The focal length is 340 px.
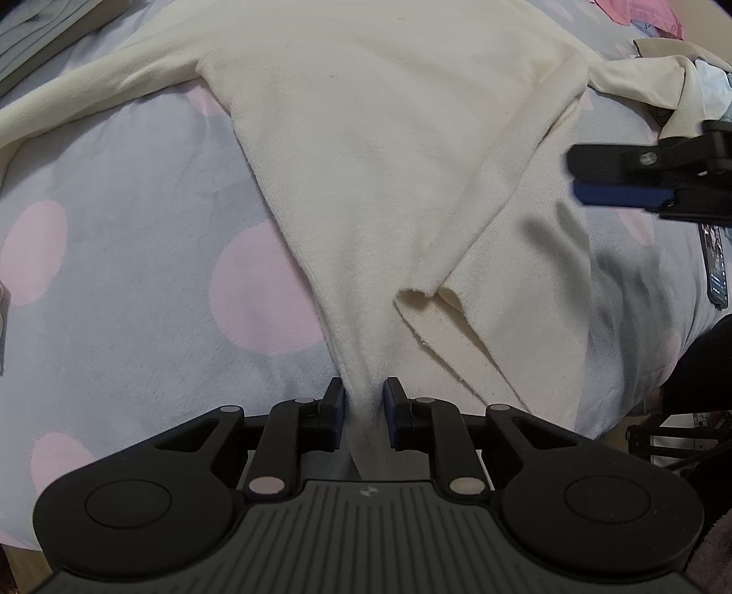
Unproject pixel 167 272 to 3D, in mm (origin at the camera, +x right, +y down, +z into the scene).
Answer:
(-108, -18, 162)

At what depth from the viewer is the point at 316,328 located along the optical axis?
0.171 metres

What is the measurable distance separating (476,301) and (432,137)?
4.36 inches

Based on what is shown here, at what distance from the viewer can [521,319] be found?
18.3cm

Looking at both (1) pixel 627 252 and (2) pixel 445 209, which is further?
(1) pixel 627 252

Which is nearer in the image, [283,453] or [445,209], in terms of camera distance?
[283,453]

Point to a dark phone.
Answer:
[716,264]

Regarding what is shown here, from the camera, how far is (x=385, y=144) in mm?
190

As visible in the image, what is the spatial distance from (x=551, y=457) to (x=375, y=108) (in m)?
0.211

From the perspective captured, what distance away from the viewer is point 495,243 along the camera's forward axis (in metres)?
0.183

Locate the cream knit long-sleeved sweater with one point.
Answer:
(380, 136)

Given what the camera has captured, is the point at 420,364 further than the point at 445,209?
No

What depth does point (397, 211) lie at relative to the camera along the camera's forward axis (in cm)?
18.4

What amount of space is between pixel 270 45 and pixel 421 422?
0.890 ft

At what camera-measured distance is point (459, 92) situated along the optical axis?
8.49 inches

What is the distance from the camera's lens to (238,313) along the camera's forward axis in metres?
0.166

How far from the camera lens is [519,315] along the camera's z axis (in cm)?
18.3

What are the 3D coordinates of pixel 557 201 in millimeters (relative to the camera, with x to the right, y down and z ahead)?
(126, -69, 196)

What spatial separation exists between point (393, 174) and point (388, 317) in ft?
0.273
